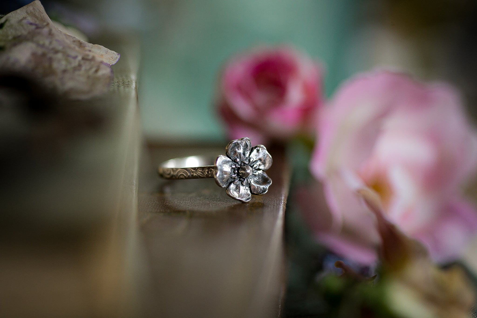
[INFO] front-most of the silver flower petal at pixel (223, 170), the blurred pink flower at pixel (270, 94): The silver flower petal.
[INFO] the silver ring depth from viewpoint: 3.1 inches.
[INFO] the surface at (278, 65) or the surface at (45, 86) farther away: The surface at (278, 65).
[INFO] depth order the surface at (207, 90) vs the surface at (39, 15) - farther: The surface at (207, 90).
[INFO] straight-line distance the blurred pink flower at pixel (270, 94) to the silver ring at pixel (227, 169): 1.9 inches.
